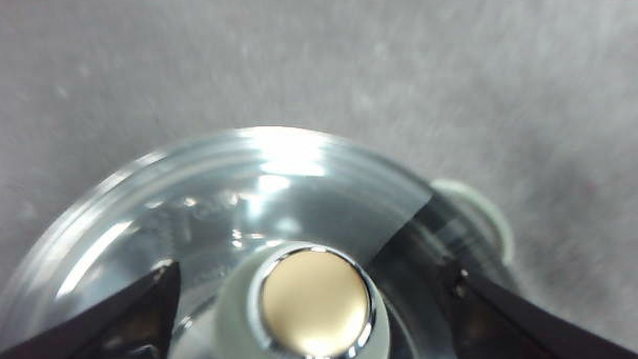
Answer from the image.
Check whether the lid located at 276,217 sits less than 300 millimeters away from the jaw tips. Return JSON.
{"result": true}
